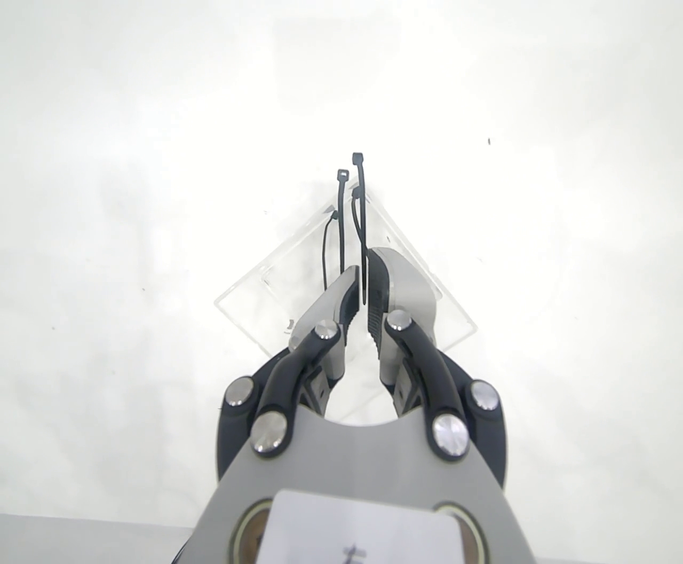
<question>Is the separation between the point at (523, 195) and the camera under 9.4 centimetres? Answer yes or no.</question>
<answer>no</answer>
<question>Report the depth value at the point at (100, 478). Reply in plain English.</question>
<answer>From the lens, the point at (100, 478) is about 20.3 centimetres away.</answer>
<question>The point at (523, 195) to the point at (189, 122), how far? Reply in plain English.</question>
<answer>Straight-line distance, the point at (523, 195) to the point at (189, 122): 19.2 centimetres.</answer>
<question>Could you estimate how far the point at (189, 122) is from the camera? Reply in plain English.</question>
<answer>The picture puts the point at (189, 122) at a depth of 13.2 centimetres.</answer>
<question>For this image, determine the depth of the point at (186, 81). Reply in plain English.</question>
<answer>The point at (186, 81) sits 12.7 centimetres from the camera.</answer>
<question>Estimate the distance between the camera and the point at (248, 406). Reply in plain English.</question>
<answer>Along the camera's viewing axis, the point at (248, 406) is 6.7 centimetres out.</answer>
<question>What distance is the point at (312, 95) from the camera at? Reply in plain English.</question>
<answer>In this image, the depth of the point at (312, 95) is roughly 12.7 centimetres.</answer>
